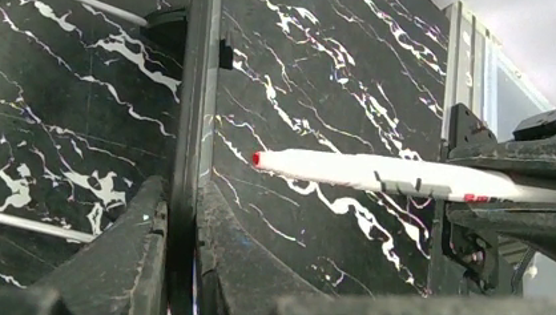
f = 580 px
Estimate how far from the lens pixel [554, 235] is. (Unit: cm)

18.4 centimeters

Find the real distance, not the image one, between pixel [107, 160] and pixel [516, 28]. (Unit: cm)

63.4 centimeters

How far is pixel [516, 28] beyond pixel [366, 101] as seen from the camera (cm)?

24.0 centimeters

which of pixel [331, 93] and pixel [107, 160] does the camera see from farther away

Pixel [331, 93]

